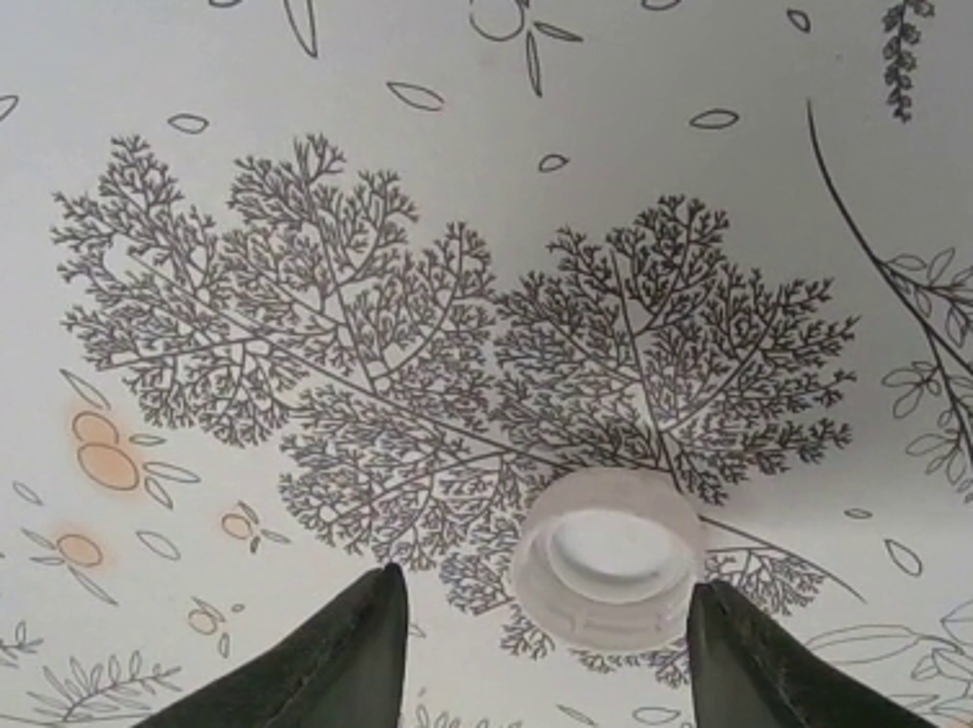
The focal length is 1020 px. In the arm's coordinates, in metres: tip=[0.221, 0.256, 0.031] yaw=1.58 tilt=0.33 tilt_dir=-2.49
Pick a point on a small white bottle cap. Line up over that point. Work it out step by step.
Small white bottle cap: pixel (612, 548)
Going straight down, the gripper lands at: (566, 532)
Offset right in the image ≈ 0.007 m
Offset up in the image ≈ -0.003 m
Image right, in the arm's axes = (cos(yaw), sin(yaw)) = (cos(1.58), sin(1.58)) = (-0.009, 1.000)
Image up, in the arm's axes = (-sin(yaw), cos(yaw)) = (-1.000, -0.009)
Move = offset right × image right + offset up × image up = 0.007 × (-0.009, 1.000) + (-0.003) × (-1.000, -0.009) = (0.003, 0.007) m
New position = tip + move = (0.221, 0.256) + (0.003, 0.007) = (0.224, 0.263) m
Distance to move = √(0.003² + 0.007²) = 0.008 m
Lined up before the move (within 0.02 m)? 0.008 < 0.02, so yes
